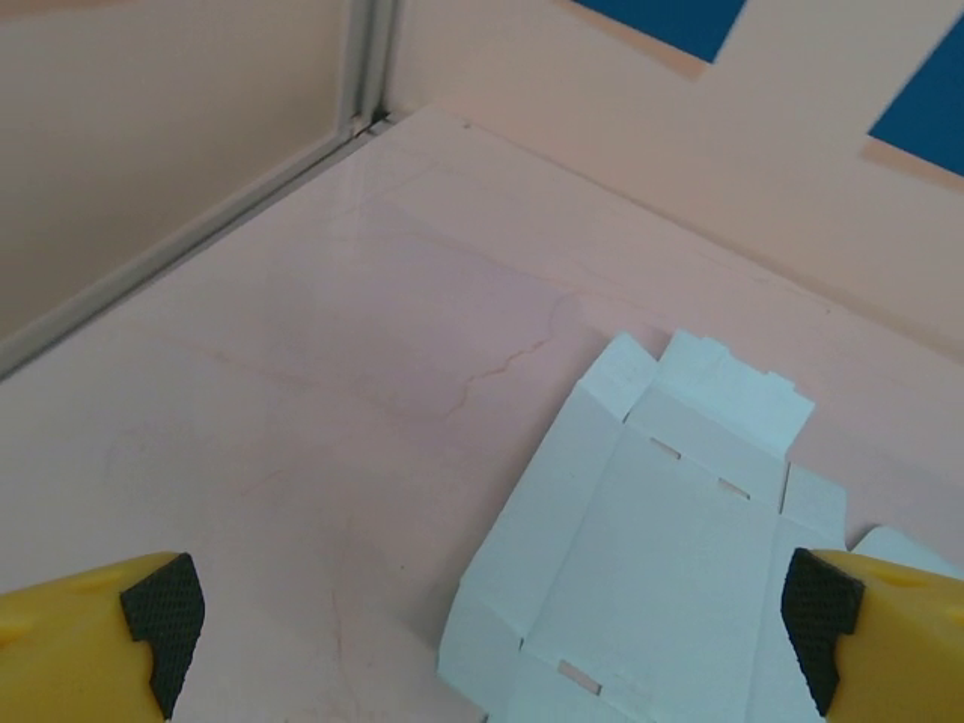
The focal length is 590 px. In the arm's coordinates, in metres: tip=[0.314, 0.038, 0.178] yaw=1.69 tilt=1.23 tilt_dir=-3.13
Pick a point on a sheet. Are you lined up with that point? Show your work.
Sheet: at (663, 559)
Where the gripper would land, going straight down: below the picture
Offset right in the picture ≈ 0.139 m
Offset up in the picture ≈ 0.095 m
Picture right, in the arm's axes = (cos(yaw), sin(yaw)) = (cos(1.69), sin(1.69)) = (-0.119, 0.993)
Picture up, in the arm's axes = (-sin(yaw), cos(yaw)) = (-0.993, -0.119)
Move = offset right · picture right + offset up · picture up = 0.139 · (-0.119, 0.993) + 0.095 · (-0.993, -0.119) = (-0.111, 0.127) m
Target = tip + move = (0.314, 0.038) + (-0.111, 0.127) = (0.203, 0.165) m
Length of the move = √((-0.111)² + 0.127²) = 0.169 m
Lined up (within 0.02 m)? 0.169 ≥ 0.02, so no
